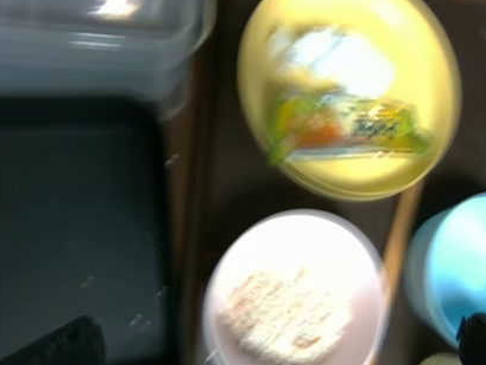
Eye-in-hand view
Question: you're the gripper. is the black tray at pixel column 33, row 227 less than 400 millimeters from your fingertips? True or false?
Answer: True

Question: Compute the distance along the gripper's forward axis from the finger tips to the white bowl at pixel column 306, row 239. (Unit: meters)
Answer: 0.164

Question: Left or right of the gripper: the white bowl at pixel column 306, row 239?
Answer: right

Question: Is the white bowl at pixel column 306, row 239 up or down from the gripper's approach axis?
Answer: down

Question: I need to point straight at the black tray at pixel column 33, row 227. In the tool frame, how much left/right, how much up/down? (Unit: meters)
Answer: 0.156 to the left; 0.050 down

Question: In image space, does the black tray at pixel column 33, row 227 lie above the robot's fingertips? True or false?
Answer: True

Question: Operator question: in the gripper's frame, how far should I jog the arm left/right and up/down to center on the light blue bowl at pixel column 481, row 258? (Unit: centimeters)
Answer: 17.9 to the right; 12.2 down

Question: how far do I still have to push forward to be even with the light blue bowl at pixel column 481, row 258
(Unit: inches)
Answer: 8.2

